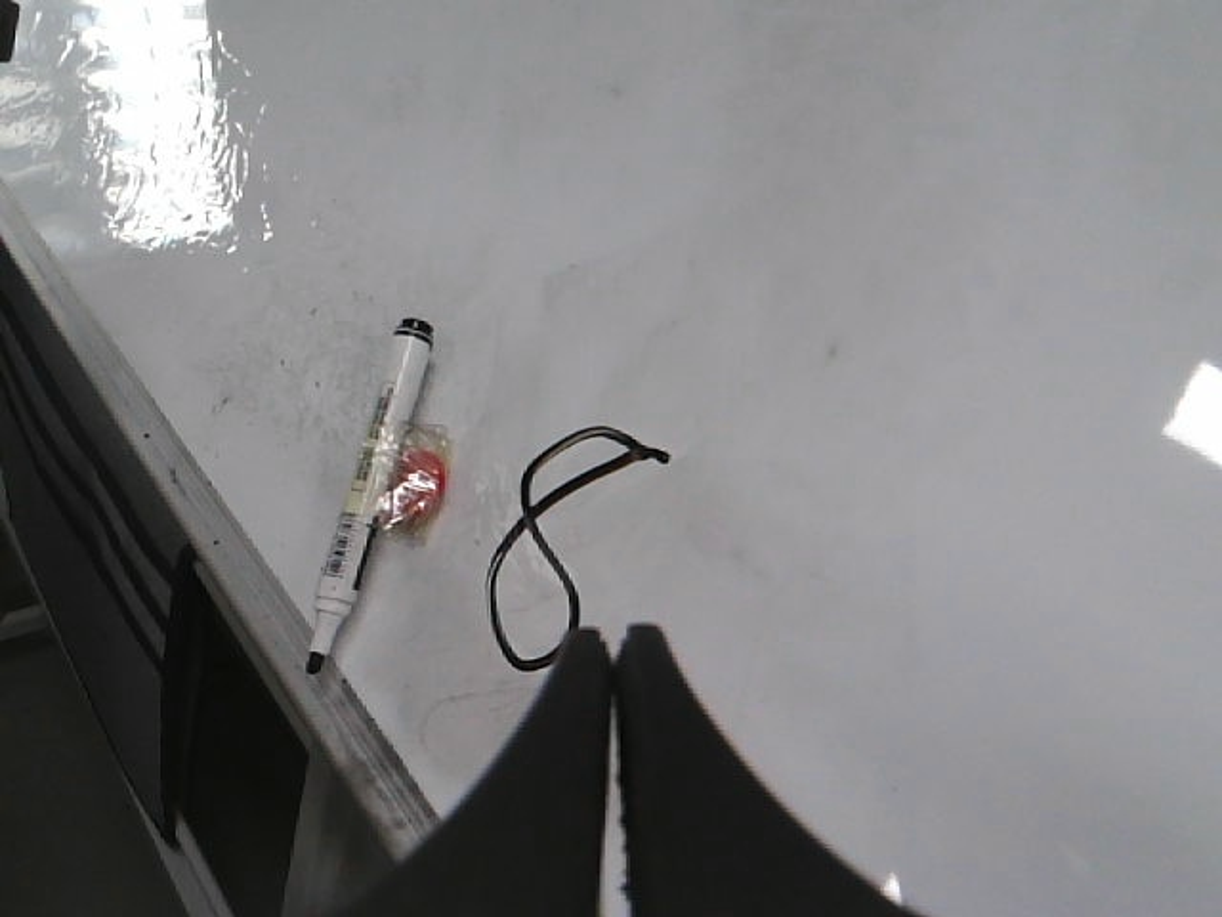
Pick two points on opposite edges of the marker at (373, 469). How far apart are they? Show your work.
Actual span: about 14.5 cm
Opposite edges: (312, 673), (419, 320)
Apparent span = sqrt((419 - 312)^2 + (673 - 320)^2) = 369 px
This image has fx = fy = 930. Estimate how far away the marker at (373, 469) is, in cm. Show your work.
Distance from the camera = focal length * actual span / apparent span = 930 * 14.5 / 369 = 36.5 cm
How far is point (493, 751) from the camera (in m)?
0.316
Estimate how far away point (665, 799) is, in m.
0.077
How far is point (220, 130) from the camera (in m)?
0.504
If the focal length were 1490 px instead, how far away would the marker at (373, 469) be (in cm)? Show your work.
Distance from the camera = focal length * actual span / apparent span = 1490 * 14.5 / 369 = 58.6 cm
